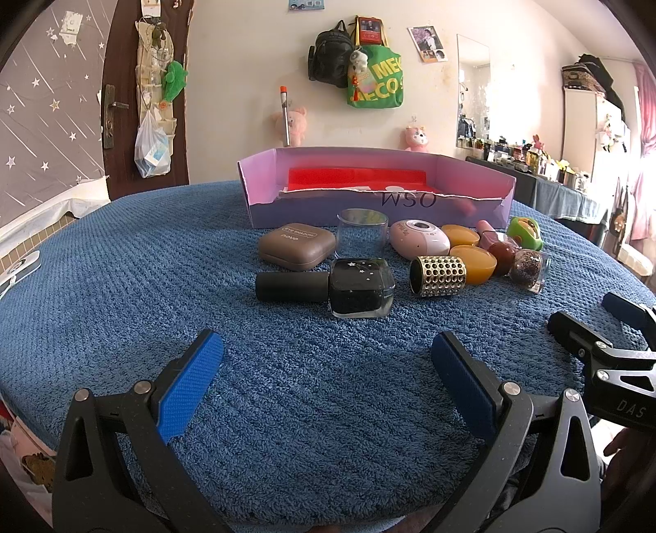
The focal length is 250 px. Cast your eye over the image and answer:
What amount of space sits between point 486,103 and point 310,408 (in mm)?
2071

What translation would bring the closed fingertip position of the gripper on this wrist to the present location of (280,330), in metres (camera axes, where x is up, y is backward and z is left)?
(0.000, 0.006, 0.023)

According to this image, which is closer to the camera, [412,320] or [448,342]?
[448,342]

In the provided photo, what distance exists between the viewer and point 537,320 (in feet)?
0.393

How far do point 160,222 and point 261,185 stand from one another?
0.144 meters

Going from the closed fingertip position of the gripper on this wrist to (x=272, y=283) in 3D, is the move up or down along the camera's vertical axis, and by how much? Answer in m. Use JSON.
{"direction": "up", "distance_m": 0.023}

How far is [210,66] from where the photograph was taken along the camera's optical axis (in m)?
1.062

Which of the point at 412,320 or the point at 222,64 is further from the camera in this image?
the point at 222,64

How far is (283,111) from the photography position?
46.49 inches

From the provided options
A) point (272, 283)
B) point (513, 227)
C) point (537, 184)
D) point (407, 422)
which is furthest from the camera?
point (537, 184)

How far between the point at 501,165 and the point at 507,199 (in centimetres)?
139.7

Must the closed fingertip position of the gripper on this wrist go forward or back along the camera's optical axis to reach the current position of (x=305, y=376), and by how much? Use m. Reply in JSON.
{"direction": "back", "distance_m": 0.031}

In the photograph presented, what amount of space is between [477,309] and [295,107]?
1481mm

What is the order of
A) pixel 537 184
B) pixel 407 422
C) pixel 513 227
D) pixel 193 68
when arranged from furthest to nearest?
pixel 193 68 > pixel 537 184 > pixel 513 227 > pixel 407 422

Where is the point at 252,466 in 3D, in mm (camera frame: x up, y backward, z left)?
(-69, -62, 25)

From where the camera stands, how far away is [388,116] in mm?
1321

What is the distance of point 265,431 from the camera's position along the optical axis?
7.5 centimetres

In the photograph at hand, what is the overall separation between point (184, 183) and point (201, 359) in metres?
1.598

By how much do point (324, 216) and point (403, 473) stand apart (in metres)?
0.216

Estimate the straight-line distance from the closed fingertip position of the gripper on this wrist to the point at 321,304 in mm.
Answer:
17

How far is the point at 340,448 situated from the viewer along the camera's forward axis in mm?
70

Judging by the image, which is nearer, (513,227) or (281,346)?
(281,346)

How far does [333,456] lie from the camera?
6.7 cm

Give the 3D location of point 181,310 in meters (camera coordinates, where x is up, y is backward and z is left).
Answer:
(-0.029, -0.133, 0.087)

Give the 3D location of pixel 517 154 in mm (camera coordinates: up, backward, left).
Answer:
(762, -1286, -1357)

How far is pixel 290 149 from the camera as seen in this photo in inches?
16.03

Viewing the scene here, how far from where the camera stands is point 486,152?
1.333 m
